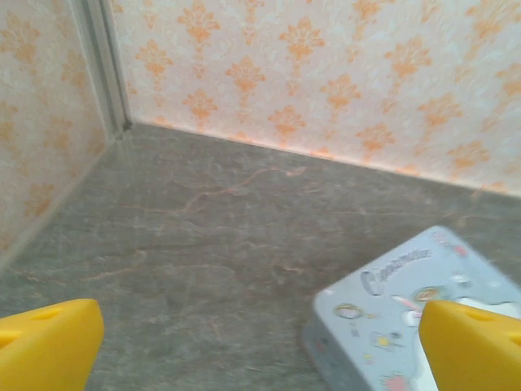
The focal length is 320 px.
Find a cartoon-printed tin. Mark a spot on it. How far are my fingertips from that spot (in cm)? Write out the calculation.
Where the fingertips would meet: pixel (260, 314), depth ≈ 9.4 cm
Cartoon-printed tin: pixel (361, 338), depth ≈ 23.3 cm
Forward = object depth − fingertip depth = 23.3 − 9.4 = 13.9 cm
Right of the fingertips ≈ 7.5 cm
Down from the fingertips ≈ 6.9 cm
Distance = √(forward² + right² + down²) = √(13.9² + 7.5² + 6.9²) = 17.2 cm
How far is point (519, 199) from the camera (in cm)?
48.5
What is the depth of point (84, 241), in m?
0.360
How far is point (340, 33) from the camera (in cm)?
41.3
